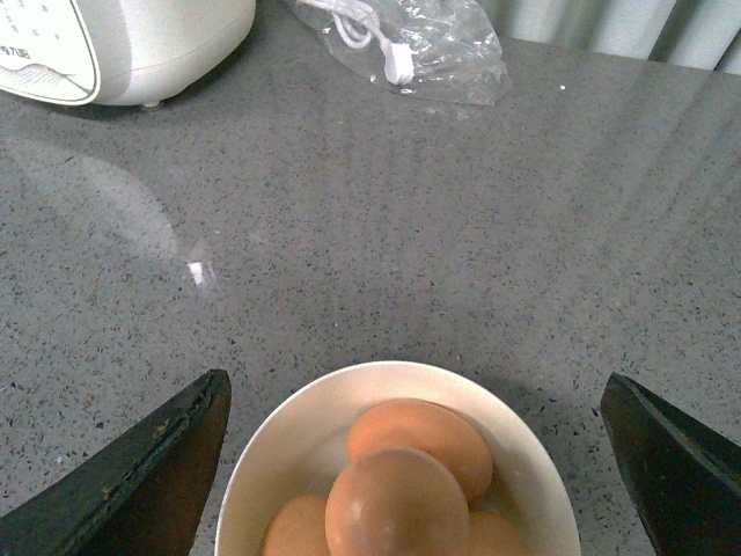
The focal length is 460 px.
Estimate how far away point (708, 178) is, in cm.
35.0
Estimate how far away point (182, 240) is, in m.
0.285
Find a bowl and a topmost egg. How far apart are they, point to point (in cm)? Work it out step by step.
Bowl: at (294, 456), depth ≈ 17.4 cm
Topmost egg: at (415, 423), depth ≈ 17.1 cm
Offset across the image ≈ 4.7 cm
Depth offset = 17.4 − 17.1 = 0.3 cm
Distance = √(offset across the image² + depth offset²) = √(4.7² + 0.3²) = 4.7 cm
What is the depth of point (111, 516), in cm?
6.2
